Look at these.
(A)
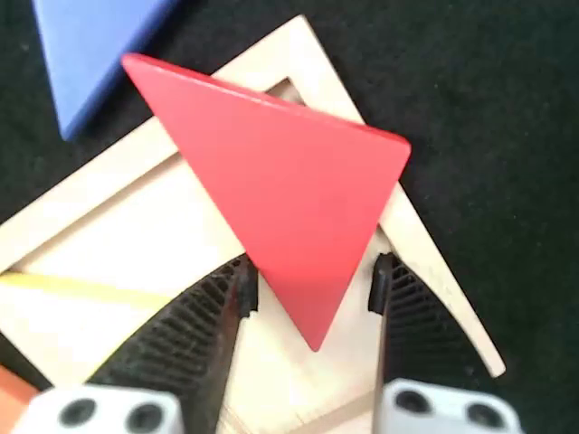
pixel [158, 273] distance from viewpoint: 128 mm.
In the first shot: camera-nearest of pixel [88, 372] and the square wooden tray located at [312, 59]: The square wooden tray located at [312, 59].
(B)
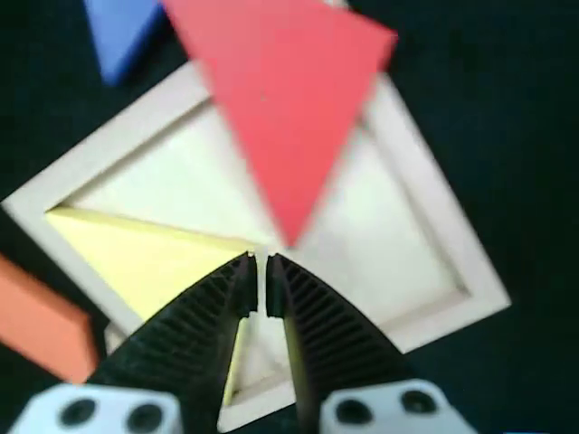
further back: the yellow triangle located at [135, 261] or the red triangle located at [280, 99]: The yellow triangle.
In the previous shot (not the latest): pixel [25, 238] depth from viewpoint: 121 mm.
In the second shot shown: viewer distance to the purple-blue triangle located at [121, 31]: 114 mm.
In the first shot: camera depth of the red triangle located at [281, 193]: 113 mm.
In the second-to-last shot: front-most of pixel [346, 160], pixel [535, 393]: Pixel [346, 160].
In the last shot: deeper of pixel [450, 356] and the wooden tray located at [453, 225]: Pixel [450, 356].
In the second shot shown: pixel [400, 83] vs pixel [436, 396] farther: Pixel [400, 83].
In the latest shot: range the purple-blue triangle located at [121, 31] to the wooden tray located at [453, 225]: 119 mm.
